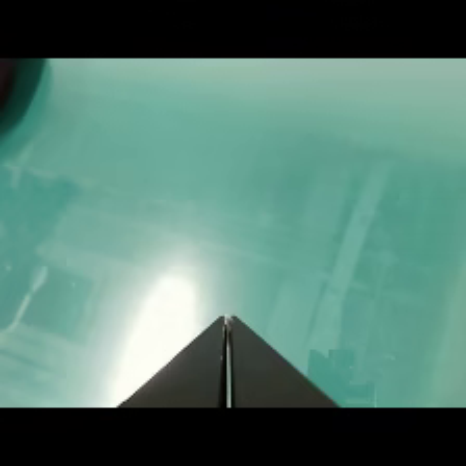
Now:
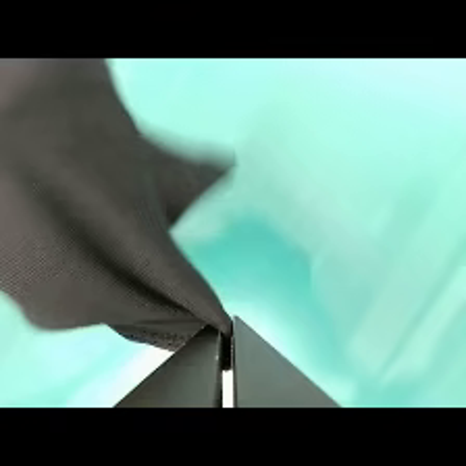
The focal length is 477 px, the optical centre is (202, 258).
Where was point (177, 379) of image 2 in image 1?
on the gripper
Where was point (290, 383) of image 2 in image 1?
on the gripper
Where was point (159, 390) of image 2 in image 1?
on the gripper
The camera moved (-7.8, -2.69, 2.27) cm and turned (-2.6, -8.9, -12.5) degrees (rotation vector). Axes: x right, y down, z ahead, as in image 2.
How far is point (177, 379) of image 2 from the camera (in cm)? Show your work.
In image 1: it moves with the camera, so can't triangulate
Estimated depth ≈ 11.6 cm
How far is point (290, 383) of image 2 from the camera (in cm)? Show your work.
In image 1: it moves with the camera, so can't triangulate
Estimated depth ≈ 11.5 cm
